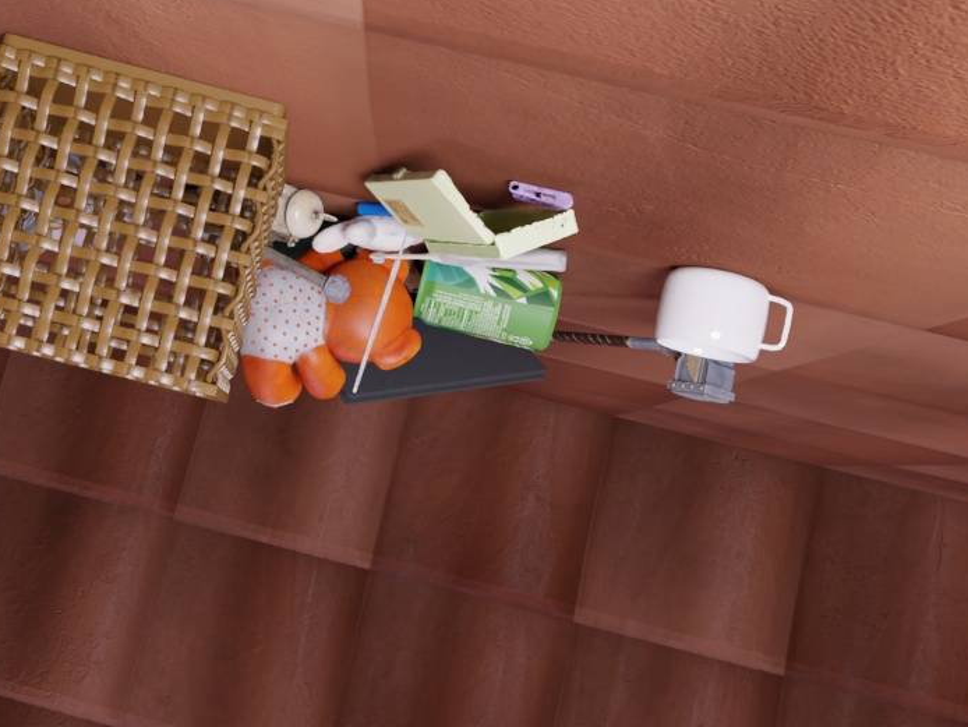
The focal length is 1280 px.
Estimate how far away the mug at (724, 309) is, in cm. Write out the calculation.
Edges: (659, 302), (790, 330)
True span ≈ 11.9 cm
Apparent span = √((790 - 659)² + (330 - 302)²) = 134 px
Distance = focal length · true span / apparent span = 1280 · 11.9 / 134 = 113.7 cm
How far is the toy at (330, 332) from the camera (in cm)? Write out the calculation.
Edges: (242, 337), (421, 337)
True span ≈ 17.4 cm
Apparent span = 421 - 242 = 179 px
Distance = focal length · true span / apparent span = 1280 · 17.4 / 179 = 124.4 cm
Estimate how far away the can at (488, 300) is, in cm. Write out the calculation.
Edges: (417, 284), (558, 317)
True span ≈ 15.1 cm
Apparent span = √((558 - 417)² + (317 - 284)²) = 145 px
Distance = focal length · true span / apparent span = 1280 · 15.1 / 145 = 133.3 cm
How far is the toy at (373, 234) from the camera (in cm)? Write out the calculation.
Edges: (311, 242), (421, 241)
True span ≈ 10.7 cm
Apparent span = √((421 - 311)² + (242 - 241)²) = 110 px
Distance = focal length · true span / apparent span = 1280 · 10.7 / 110 = 124.5 cm
